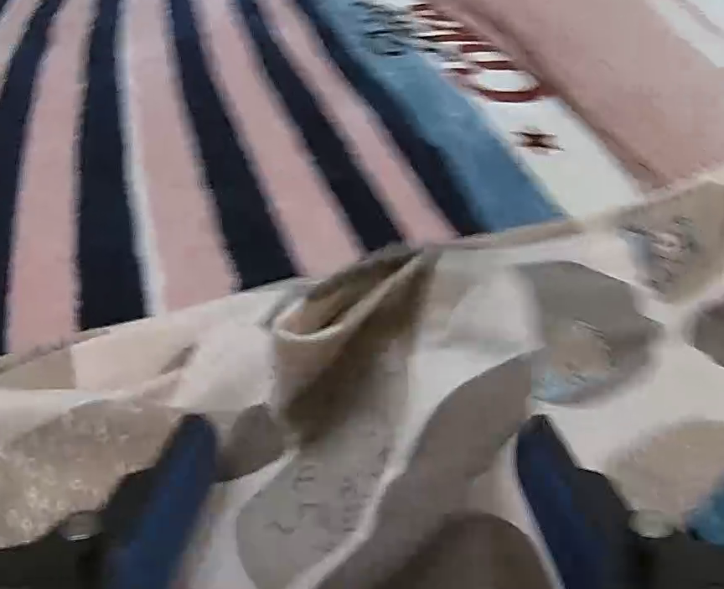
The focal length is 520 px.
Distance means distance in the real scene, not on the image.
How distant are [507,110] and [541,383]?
276 millimetres

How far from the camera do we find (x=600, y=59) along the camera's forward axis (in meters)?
0.405

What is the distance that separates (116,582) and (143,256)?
18.7 cm

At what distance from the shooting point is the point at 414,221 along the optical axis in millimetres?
287

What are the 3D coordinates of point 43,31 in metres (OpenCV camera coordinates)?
(-0.290, -0.236, 0.354)

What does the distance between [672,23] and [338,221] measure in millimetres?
558

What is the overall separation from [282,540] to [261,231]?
0.168m

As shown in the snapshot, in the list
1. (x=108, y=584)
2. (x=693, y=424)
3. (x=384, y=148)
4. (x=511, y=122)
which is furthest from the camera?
(x=511, y=122)

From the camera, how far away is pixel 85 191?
245 millimetres

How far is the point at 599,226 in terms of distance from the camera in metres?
0.304

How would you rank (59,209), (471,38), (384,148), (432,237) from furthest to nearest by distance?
(471,38), (384,148), (432,237), (59,209)

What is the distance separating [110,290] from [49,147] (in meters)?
0.128

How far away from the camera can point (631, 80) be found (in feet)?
1.270

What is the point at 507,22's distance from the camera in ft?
1.529

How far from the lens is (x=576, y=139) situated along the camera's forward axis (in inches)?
15.59

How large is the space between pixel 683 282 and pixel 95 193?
13.88 inches

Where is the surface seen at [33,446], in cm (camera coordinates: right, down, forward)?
(-10.3, 4.8, 13.1)

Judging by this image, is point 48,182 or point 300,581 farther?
point 48,182

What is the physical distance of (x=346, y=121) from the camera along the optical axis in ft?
1.115

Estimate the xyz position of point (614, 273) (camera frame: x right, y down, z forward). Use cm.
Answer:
(14.4, -1.2, 26.8)

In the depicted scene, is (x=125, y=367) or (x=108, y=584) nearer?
(x=108, y=584)

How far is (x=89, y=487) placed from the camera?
0.408 ft
